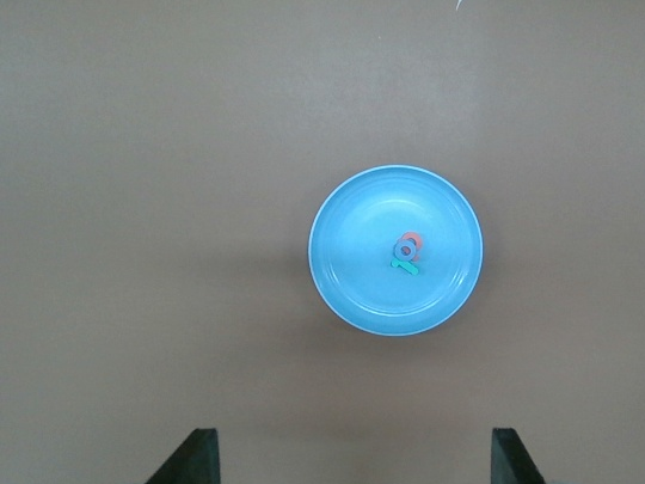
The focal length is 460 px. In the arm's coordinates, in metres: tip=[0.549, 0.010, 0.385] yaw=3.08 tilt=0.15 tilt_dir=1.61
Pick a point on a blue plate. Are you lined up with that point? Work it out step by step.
Blue plate: at (397, 240)
Going straight down, the gripper lands at: (371, 237)
Error right in the picture ≈ 0.030 m
Error up in the picture ≈ -0.004 m
Picture right, in the arm's axes = (cos(yaw), sin(yaw)) = (cos(3.08), sin(3.08)) = (-0.998, 0.062)
Picture up, in the arm's axes = (-sin(yaw), cos(yaw)) = (-0.062, -0.998)
Move = error right × picture right + error up × picture up = 0.030 × (-0.998, 0.062) + (-0.004) × (-0.062, -0.998) = (-0.030, 0.006) m
New position = tip + move = (0.549, 0.010) + (-0.030, 0.006) = (0.519, 0.016) m
Distance to move = √((-0.030)² + 0.006²) = 0.031 m
Lined up (within 0.02 m)? 0.031 ≥ 0.02, so no
